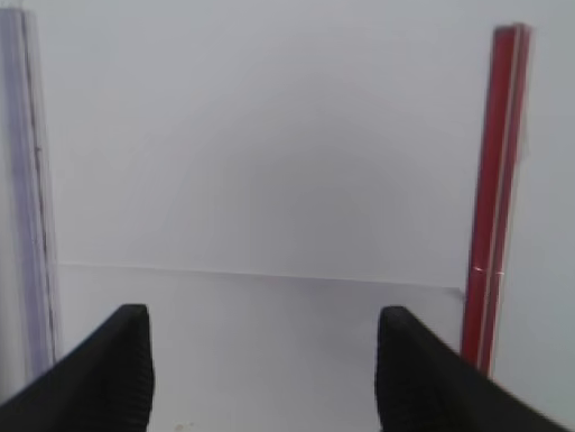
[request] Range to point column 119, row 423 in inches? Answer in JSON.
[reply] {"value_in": 2.9}
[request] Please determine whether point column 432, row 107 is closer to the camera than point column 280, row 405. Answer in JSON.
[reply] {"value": true}
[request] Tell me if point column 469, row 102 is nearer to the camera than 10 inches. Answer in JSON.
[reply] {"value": true}
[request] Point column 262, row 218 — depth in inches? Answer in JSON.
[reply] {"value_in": 7.7}
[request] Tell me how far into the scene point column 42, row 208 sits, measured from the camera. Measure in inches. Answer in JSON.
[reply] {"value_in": 7.8}
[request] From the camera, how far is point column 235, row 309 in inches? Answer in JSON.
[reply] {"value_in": 8.1}
